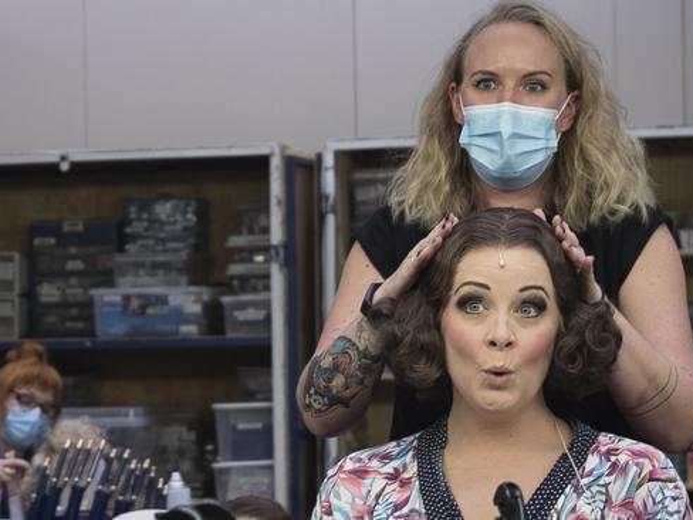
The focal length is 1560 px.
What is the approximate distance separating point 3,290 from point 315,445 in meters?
1.19

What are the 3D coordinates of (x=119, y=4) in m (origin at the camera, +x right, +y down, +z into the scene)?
(-0.82, -0.92, 5.61)

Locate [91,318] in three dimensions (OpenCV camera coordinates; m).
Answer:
(-0.86, 0.20, 5.22)

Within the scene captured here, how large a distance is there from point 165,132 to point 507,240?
407 cm

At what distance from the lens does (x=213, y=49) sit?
5578 millimetres

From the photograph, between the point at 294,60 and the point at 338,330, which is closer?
the point at 338,330

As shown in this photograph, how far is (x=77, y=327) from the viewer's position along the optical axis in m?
5.21

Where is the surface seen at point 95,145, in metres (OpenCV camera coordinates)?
(-0.91, -0.42, 5.64)

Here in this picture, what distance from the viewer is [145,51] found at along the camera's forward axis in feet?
18.4

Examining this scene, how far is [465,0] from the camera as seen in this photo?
543 cm

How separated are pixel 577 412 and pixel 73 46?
413 cm

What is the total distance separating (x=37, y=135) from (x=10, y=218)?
0.34m

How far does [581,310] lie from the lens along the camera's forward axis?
1.65m

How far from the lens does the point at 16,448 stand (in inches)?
171

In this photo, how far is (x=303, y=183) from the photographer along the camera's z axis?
508 cm

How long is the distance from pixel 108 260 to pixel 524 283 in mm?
3764

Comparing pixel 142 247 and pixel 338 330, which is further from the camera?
pixel 142 247

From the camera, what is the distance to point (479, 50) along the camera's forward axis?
1909 mm

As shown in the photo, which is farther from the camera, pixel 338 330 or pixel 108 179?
pixel 108 179

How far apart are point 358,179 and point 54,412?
127 centimetres

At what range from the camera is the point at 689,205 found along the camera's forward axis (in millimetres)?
5121
